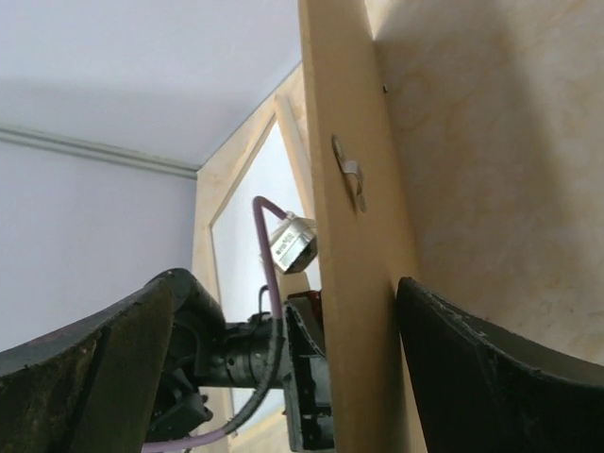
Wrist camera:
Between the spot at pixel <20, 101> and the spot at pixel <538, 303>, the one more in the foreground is the spot at pixel <538, 303>.
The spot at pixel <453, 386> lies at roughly 3.8 inches from the camera.
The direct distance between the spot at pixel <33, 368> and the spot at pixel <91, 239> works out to 36.3 inches.
